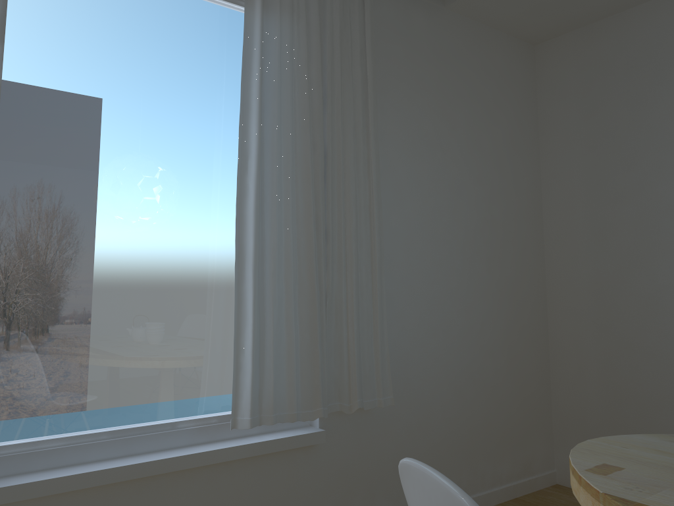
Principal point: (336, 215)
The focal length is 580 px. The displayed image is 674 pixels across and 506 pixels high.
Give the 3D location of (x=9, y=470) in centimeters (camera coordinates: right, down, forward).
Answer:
(-104, 81, 185)

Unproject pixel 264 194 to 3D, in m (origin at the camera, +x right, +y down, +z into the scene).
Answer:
(-0.30, -0.09, 2.41)

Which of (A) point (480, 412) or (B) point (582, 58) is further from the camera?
(B) point (582, 58)

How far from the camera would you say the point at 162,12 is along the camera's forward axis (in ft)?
7.75

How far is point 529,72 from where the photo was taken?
12.2 feet

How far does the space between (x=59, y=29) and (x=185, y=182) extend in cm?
71

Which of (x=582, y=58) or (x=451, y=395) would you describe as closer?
(x=451, y=395)

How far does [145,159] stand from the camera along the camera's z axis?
225 centimetres

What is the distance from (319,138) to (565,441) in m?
2.34

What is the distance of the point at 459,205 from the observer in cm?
318

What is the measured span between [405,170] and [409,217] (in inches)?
9.4

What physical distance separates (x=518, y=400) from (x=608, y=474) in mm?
2134

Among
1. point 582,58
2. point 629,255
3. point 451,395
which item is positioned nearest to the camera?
point 451,395

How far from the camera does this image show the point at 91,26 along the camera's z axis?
2184 millimetres

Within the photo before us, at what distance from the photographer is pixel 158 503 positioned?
2061mm

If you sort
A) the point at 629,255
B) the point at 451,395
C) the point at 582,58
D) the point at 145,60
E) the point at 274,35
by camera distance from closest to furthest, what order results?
the point at 145,60 → the point at 274,35 → the point at 451,395 → the point at 629,255 → the point at 582,58

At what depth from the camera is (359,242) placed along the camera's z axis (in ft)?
8.70

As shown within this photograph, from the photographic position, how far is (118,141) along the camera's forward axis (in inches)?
86.6

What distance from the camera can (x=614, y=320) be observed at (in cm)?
322

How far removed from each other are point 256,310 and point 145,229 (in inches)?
20.7

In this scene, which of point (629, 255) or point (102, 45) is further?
point (629, 255)

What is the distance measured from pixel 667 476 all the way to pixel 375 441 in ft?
5.16

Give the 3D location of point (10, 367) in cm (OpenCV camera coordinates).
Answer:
(-107, 50, 191)
